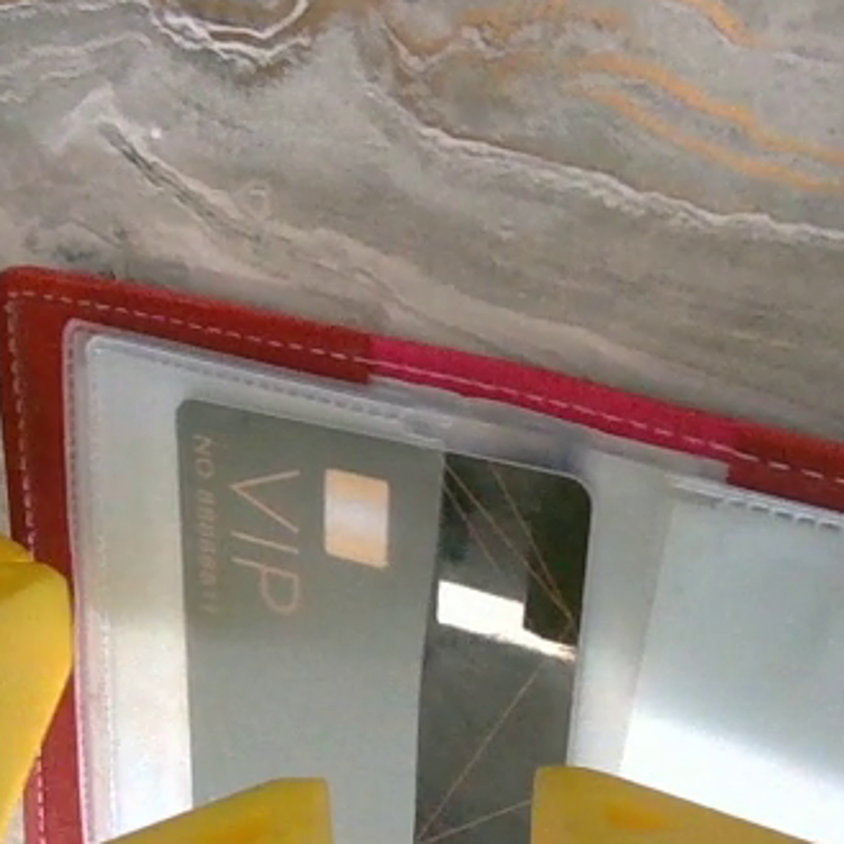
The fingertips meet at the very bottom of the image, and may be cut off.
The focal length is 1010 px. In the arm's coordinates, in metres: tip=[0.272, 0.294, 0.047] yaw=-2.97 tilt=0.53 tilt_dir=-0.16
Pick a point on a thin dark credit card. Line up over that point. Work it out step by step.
Thin dark credit card: at (501, 642)
Spot straight below the gripper: (538, 695)
Error right in the picture ≈ -0.005 m
Error up in the picture ≈ 0.006 m
Picture right, in the arm's axes = (cos(yaw), sin(yaw)) = (cos(-2.97), sin(-2.97)) = (-0.985, -0.171)
Picture up, in the arm's axes = (-sin(yaw), cos(yaw)) = (0.171, -0.985)
Move = error right × picture right + error up × picture up = -0.005 × (-0.985, -0.171) + 0.006 × (0.171, -0.985) = (0.006, -0.005) m
Goal = tip + move = (0.272, 0.294) + (0.006, -0.005) = (0.278, 0.289) m
Length of the move = √(0.006² + (-0.005)²) = 0.008 m
Lined up to begin with (within 0.02 m)? 0.008 < 0.02, so yes
